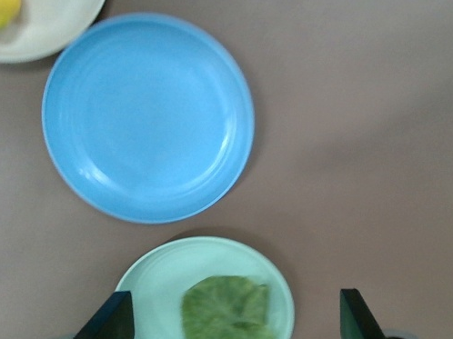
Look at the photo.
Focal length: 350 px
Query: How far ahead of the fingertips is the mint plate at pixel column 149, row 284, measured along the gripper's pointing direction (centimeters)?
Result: I'd say 21.5 centimeters.
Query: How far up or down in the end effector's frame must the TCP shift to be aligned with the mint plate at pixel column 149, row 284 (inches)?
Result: Go 3.7 inches down.
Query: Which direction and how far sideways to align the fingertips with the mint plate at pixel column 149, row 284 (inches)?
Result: Something like 4.3 inches left.
